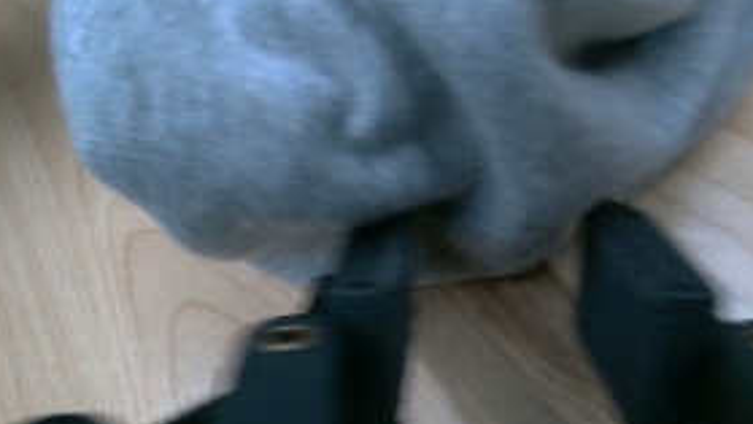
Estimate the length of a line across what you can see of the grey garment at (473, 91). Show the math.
Real size ~ 12.5 cm
Edges: (63, 91), (740, 91)
Size in pixels = 740 - 63 = 677 px
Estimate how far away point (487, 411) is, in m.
0.11
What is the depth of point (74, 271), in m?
0.15
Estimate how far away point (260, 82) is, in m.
0.08
